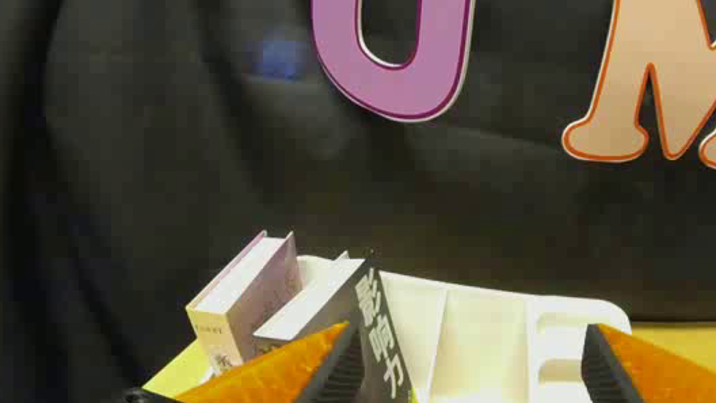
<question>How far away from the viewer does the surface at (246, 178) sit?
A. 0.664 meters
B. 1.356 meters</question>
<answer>A</answer>
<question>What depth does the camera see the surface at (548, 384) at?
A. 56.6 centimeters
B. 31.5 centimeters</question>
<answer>B</answer>
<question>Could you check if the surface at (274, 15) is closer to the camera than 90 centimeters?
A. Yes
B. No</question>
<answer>A</answer>
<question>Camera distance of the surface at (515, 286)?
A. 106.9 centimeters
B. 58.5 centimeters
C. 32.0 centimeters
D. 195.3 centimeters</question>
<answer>B</answer>
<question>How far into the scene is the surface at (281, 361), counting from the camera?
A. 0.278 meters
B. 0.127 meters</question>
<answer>B</answer>
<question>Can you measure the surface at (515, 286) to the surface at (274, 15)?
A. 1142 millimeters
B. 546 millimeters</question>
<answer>B</answer>
